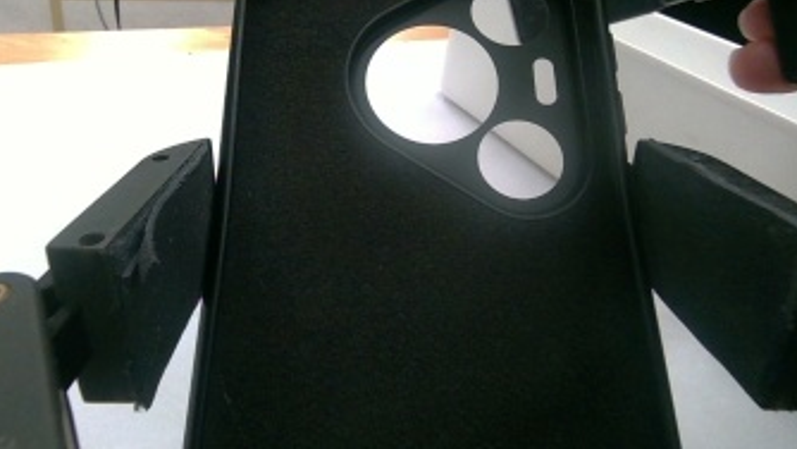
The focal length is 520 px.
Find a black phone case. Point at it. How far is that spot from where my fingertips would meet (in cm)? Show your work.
Where the fingertips would meet: at (413, 171), depth ≈ 11.2 cm
Black phone case: at (428, 318), depth ≈ 8.1 cm
Forward = object depth - fingertip depth = 8.1 - 11.2 = -3.1 cm
Right of the fingertips ≈ 0.0 cm
Down from the fingertips ≈ 2.2 cm
Total distance = √(forward² + right² + down²) = √((-3.1)² + 0.0² + 2.2²) = 3.8 cm
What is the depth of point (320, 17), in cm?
10.1
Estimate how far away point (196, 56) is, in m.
0.38
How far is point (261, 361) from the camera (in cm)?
7.9
